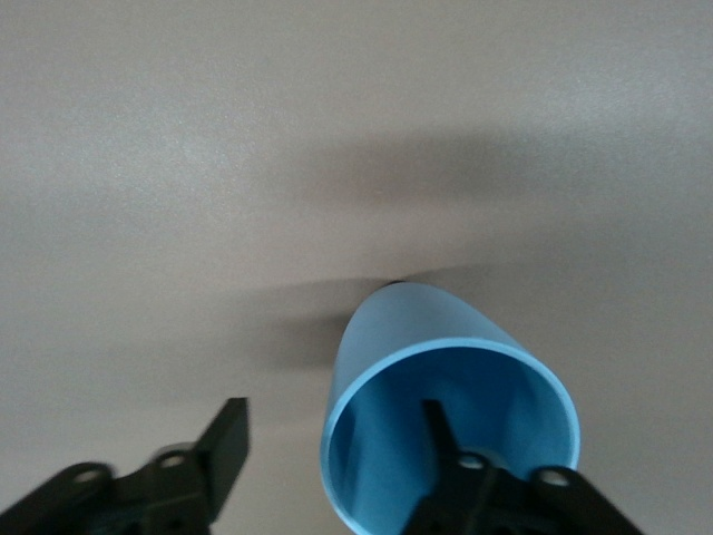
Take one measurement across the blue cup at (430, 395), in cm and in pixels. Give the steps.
True size ≈ 6.1 cm
Endpoints: (322, 436), (532, 357)
Size in pixels = √((532 − 322)² + (436 − 357)²) = 224 px
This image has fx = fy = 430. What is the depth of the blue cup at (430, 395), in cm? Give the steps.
Distance = focal length × true size ÷ size in pixels = 430 × 6.1 ÷ 224 = 11.7 cm
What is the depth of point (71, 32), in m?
0.187
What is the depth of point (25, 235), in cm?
20.6
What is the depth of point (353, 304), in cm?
22.4
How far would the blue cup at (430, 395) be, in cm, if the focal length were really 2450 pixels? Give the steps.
Distance = focal length × true size ÷ size in pixels = 2450 × 6.1 ÷ 224 = 66.7 cm
